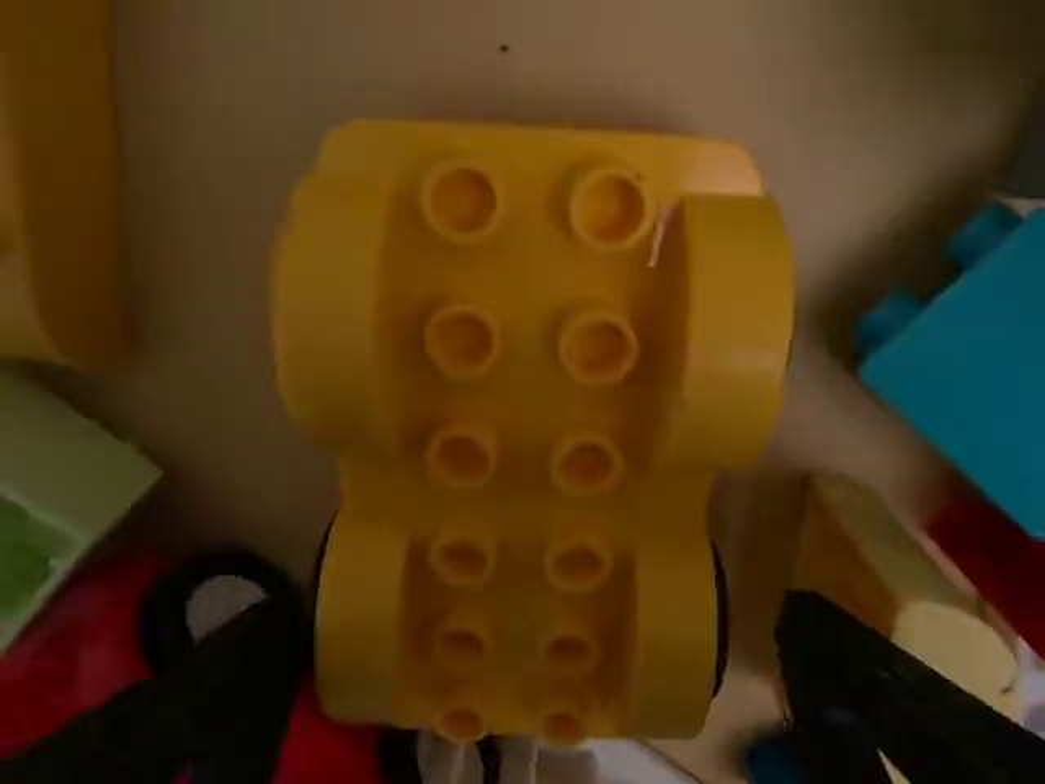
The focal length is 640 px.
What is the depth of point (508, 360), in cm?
7.6
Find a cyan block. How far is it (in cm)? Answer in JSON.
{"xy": [964, 371], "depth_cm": 8.1}
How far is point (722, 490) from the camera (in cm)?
10.9
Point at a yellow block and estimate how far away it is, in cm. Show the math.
Position in the image: (534, 322)
Edges: (299, 424), (759, 448)
Apparent span = √((759 − 299)² + (448 − 424)²) = 461 px
Actual span ≈ 5.4 cm
Depth = focal length × actual span ÷ apparent span = 640 × 5.4 ÷ 461 = 7.5 cm
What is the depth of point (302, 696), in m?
0.102
